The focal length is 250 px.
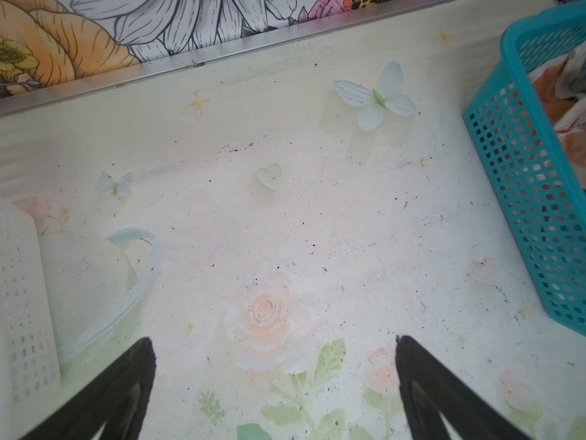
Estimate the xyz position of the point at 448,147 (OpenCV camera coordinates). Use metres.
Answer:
(0.213, -0.094, 0.353)

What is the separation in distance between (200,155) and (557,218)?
1.322 feet

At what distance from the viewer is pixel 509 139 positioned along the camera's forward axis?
296 millimetres

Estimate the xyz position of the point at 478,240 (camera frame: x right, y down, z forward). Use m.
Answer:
(0.240, 0.024, 0.339)

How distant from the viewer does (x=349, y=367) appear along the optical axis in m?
0.298

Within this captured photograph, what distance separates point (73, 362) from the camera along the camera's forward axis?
26.5 centimetres

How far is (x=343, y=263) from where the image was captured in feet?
1.031

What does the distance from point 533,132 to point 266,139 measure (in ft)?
0.944

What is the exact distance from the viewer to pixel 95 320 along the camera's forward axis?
0.273 metres

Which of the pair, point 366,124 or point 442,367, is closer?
point 442,367

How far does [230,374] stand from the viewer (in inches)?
11.11

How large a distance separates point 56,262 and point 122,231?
8.0 centimetres

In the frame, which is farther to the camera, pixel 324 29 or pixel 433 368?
pixel 324 29

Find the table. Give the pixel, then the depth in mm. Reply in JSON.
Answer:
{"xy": [276, 228], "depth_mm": 311}

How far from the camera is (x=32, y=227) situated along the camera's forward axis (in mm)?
267

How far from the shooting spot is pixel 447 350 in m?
0.314

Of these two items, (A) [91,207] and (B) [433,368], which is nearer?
(B) [433,368]

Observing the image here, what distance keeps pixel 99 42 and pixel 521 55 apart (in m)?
0.512
